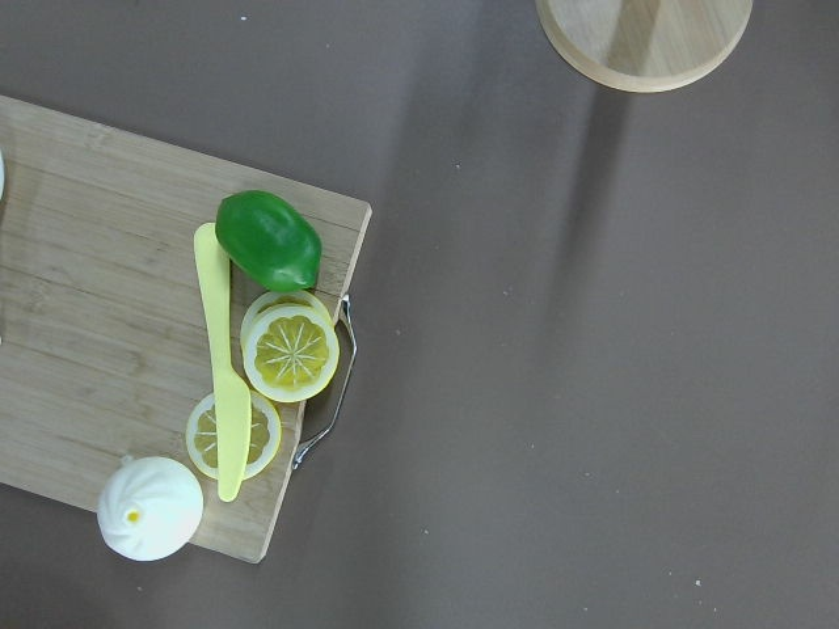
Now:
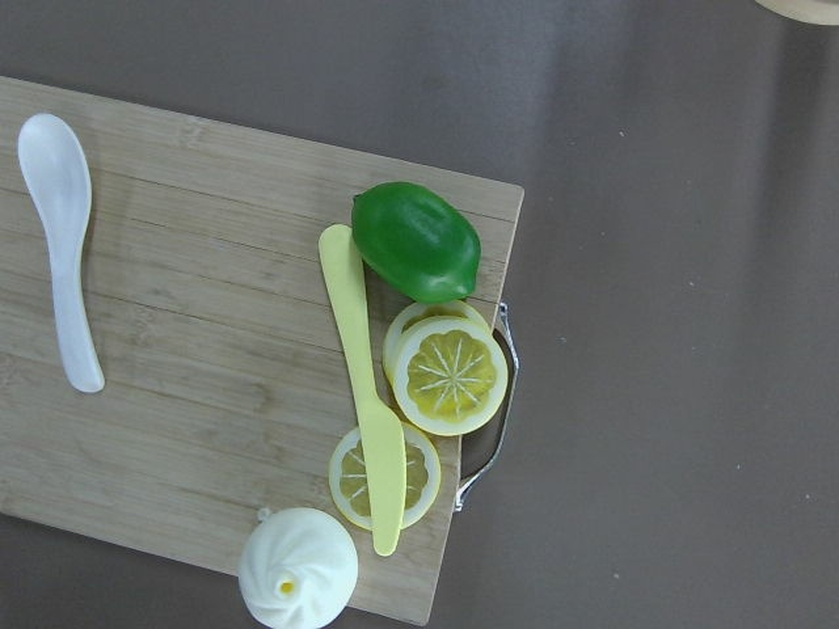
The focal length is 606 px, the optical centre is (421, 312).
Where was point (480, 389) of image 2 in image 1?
[315, 365]
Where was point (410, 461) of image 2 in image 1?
[256, 424]
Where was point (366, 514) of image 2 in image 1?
[214, 466]
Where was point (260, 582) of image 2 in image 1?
[112, 512]
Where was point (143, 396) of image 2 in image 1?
[34, 356]
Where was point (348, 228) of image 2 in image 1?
[215, 226]
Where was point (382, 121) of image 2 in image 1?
[261, 140]
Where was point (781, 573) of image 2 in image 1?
[561, 536]
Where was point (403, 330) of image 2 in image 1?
[257, 313]
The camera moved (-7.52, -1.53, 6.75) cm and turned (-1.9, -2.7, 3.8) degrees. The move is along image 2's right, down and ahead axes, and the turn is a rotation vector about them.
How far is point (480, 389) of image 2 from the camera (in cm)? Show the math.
In image 1: (315, 365)
Lens distortion: small
With the camera's turn undone = (315, 365) rotated by (1.9, 2.7, -3.8) degrees = (347, 350)
Shift in x = 347 - 480 = -133 px
Pixels from centre = 347 - 421 = -74 px
Depth = (focal length * move right - pixels from centre * move ahead) / shift = (606 * (-7.52) - (-74) * 6.75) / (-133) = (-4557.12 - (-499.5)) / (-133) = -4057.62 / (-133) = 30.5 cm
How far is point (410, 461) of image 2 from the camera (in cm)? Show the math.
In image 1: (256, 424)
Lens distortion: small
With the camera's turn undone = (256, 424) rotated by (1.9, 2.7, -3.8) degrees = (294, 412)
Shift in x = 294 - 410 = -116 px
Pixels from centre = 294 - 421 = -127 px
Depth = (focal length * move right - pixels from centre * move ahead) / shift = (606 * (-7.52) - (-127) * 6.75) / (-116) = (-4557.12 - (-857.25)) / (-116) = -3699.87 / (-116) = 31.9 cm
